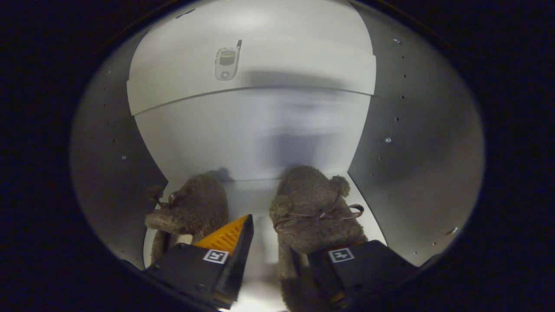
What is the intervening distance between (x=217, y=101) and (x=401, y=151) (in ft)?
0.687

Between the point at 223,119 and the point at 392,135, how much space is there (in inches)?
7.66

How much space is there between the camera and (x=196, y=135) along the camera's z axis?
6.25 inches

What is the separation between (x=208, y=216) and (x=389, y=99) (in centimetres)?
24.3

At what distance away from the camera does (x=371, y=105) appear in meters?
0.145

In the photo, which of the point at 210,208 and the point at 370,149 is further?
the point at 370,149

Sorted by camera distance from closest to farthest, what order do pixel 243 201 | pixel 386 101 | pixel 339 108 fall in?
pixel 386 101 → pixel 339 108 → pixel 243 201

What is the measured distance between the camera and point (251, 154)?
189 millimetres

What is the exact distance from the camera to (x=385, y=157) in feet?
0.448

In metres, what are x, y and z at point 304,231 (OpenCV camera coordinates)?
(0.016, 0.054, 0.085)

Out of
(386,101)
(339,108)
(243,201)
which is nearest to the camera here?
(386,101)

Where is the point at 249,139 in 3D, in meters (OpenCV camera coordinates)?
(-0.039, -0.032, 0.173)

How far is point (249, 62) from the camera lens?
110 millimetres

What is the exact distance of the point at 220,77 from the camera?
0.116 metres

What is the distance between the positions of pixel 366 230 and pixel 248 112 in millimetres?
218

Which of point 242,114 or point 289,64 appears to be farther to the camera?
point 242,114

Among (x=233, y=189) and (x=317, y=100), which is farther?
(x=233, y=189)

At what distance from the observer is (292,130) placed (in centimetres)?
17.1

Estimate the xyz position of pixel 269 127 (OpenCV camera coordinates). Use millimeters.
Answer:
(-14, -47, 165)

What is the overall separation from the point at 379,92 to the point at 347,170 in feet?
0.518

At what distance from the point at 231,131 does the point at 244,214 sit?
0.121 meters

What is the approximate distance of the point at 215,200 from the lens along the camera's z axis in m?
0.145

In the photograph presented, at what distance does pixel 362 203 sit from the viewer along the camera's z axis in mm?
172
